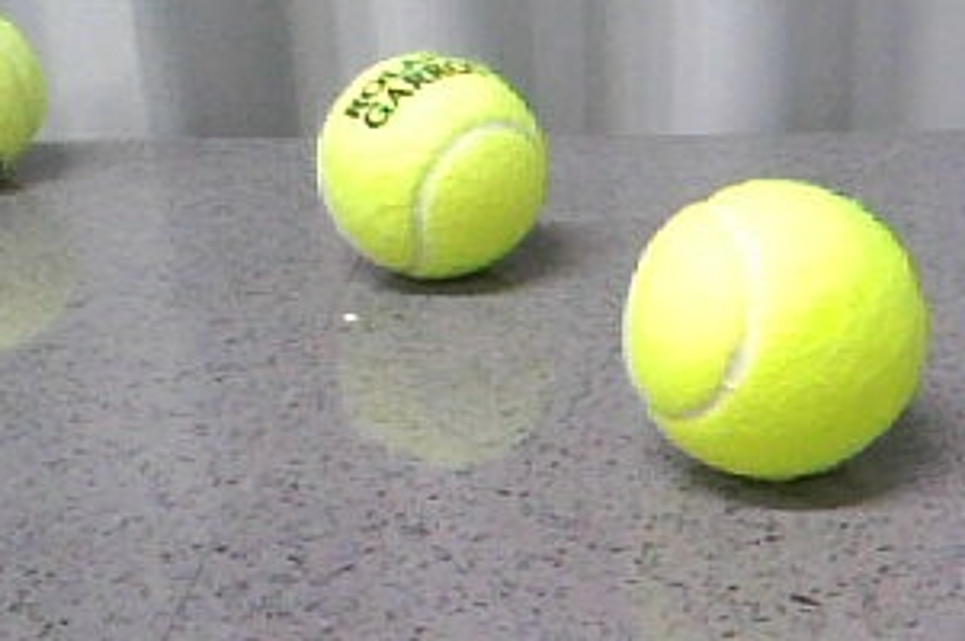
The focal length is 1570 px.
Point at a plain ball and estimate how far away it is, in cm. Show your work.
Pixel: (777, 325)
Endpoints: (623, 331), (928, 331)
Size in pixels = 928 - 623 = 305 px
True size ≈ 6.6 cm
Distance = focal length · true size / size in pixels = 1570 · 6.6 / 305 = 34.0 cm
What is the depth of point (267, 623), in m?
0.30
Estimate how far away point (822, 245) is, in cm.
33.0
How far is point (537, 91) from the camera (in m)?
0.66
